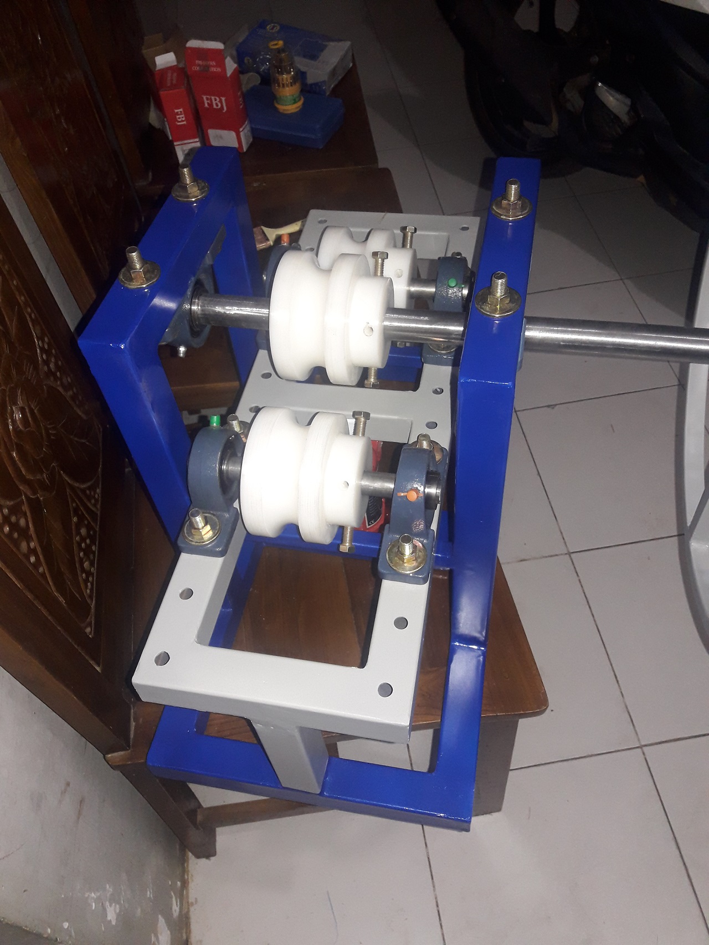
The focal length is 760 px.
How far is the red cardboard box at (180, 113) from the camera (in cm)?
139.5
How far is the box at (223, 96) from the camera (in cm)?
137.5
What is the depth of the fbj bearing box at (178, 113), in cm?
139.5
